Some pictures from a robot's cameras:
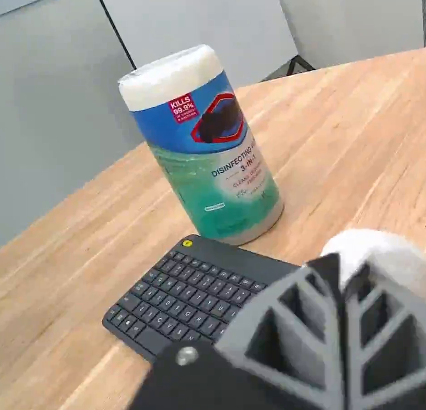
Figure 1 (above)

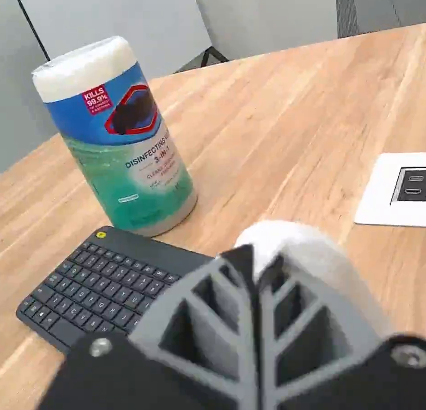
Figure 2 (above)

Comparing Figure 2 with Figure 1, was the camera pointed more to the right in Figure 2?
Yes.
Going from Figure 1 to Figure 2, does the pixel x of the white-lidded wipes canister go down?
Yes.
